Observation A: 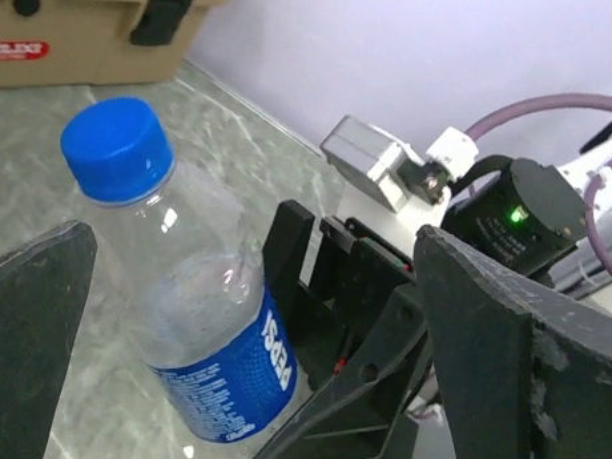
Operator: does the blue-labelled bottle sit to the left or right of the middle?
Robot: Left
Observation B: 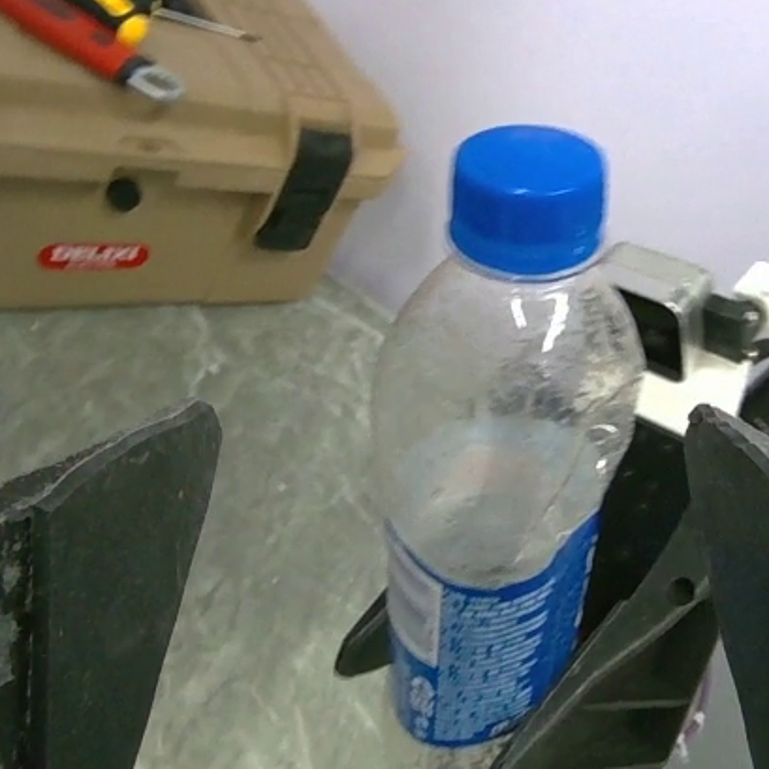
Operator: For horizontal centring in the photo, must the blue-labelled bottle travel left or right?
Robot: Left
